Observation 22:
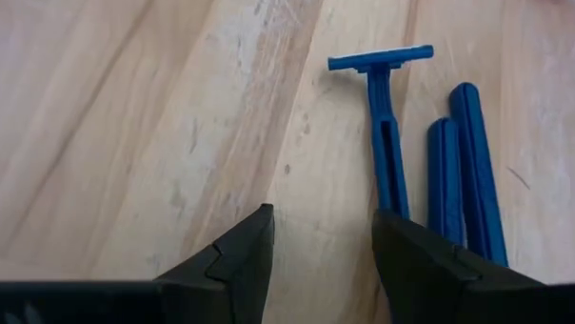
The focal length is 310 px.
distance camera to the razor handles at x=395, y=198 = 4 inches
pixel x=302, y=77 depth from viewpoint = 5 inches
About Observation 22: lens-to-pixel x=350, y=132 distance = 5 inches
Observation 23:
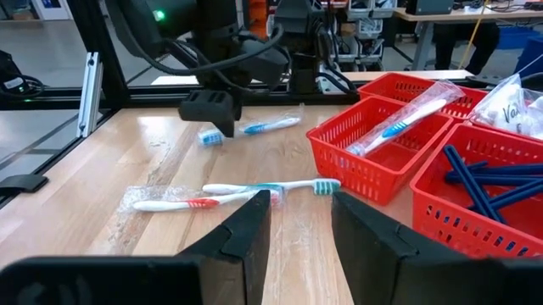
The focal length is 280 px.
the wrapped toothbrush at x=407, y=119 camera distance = 13 inches
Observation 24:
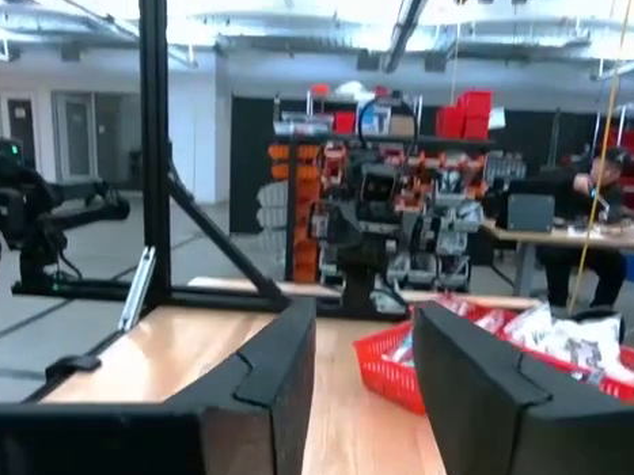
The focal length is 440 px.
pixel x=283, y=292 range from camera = 31 inches
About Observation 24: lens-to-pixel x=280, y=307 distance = 30 inches
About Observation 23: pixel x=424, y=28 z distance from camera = 82 inches
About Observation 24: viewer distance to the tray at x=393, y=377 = 20 inches
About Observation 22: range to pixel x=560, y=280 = 4 inches
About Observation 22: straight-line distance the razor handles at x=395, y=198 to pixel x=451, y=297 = 2 inches
